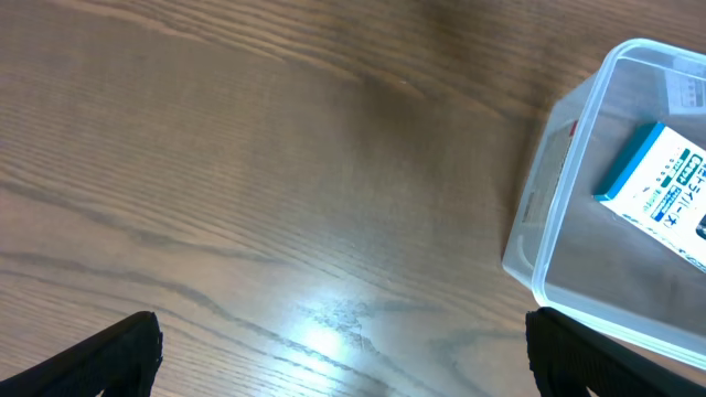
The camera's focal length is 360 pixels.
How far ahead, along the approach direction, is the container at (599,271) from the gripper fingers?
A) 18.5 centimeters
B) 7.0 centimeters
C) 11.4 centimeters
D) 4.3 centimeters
A) 18.5 centimeters
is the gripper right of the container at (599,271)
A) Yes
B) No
B) No
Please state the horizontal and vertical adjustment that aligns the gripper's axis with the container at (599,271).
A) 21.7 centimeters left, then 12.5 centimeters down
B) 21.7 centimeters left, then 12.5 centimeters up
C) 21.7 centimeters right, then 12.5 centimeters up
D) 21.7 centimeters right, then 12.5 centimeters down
D) 21.7 centimeters right, then 12.5 centimeters down
